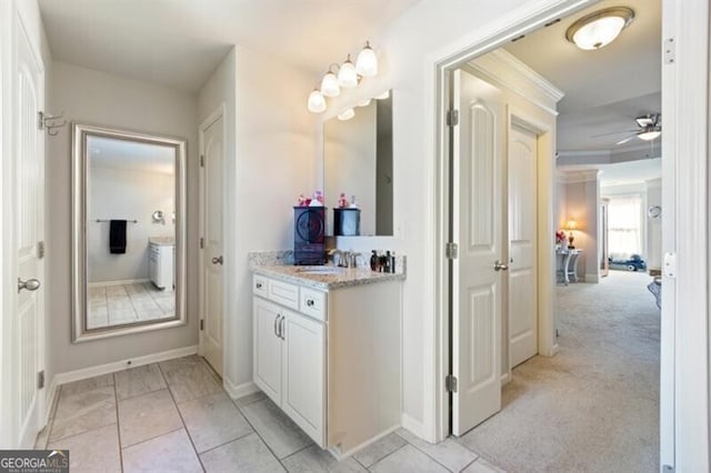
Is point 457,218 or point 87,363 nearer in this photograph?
point 457,218

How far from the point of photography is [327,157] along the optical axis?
2561 mm

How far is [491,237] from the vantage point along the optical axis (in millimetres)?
1975

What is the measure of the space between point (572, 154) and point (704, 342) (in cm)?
641

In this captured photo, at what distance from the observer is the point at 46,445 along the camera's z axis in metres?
1.71

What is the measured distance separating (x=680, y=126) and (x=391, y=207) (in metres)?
1.30

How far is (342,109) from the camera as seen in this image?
2439 mm

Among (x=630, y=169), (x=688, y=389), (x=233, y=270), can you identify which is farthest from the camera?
(x=630, y=169)

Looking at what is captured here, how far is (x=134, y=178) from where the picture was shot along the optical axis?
9.20 feet

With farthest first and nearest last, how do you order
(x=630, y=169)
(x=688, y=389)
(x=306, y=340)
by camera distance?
1. (x=630, y=169)
2. (x=306, y=340)
3. (x=688, y=389)

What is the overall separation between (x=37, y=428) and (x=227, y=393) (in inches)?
39.2

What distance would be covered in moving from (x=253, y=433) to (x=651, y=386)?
285cm

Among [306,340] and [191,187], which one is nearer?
[306,340]

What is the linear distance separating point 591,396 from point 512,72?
2480 millimetres

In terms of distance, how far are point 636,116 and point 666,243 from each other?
13.7 ft

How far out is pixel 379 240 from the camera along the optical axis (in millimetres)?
2090

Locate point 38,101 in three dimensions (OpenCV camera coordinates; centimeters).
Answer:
(-185, -79, 184)

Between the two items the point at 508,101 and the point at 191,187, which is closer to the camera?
the point at 508,101

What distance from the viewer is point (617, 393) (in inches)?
89.4

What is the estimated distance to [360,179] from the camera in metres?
2.30

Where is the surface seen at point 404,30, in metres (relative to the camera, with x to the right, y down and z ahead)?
(0.30, -1.24, 1.91)

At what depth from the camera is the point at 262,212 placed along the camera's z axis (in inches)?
94.3

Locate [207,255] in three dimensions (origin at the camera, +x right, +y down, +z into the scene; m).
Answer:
(-1.36, 0.18, 2.89)
